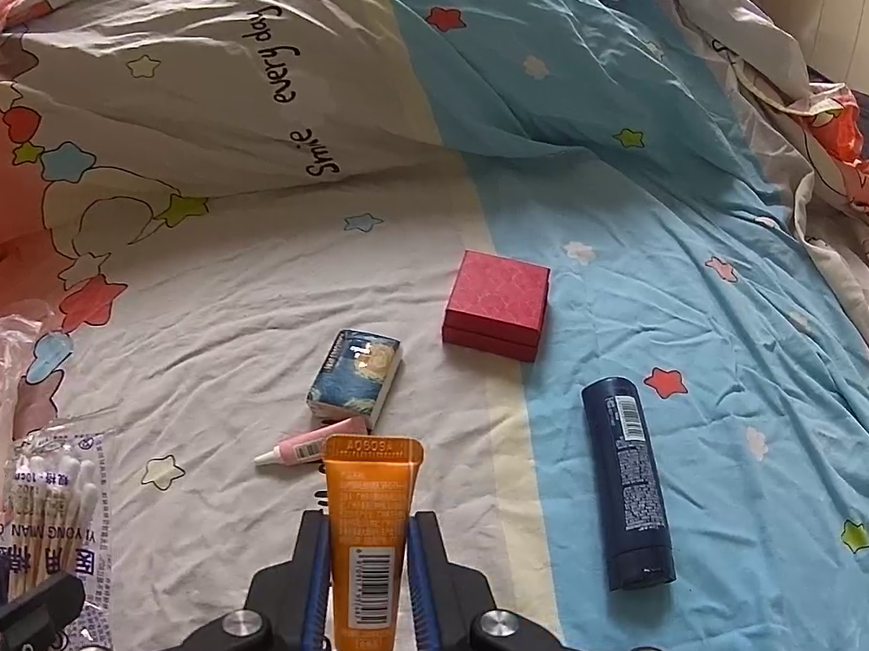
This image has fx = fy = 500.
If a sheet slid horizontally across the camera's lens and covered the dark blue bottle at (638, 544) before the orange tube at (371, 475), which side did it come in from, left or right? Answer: right
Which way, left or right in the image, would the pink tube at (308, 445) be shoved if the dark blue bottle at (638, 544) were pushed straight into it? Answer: left
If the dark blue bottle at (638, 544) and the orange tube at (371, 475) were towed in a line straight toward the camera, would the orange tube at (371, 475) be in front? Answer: yes
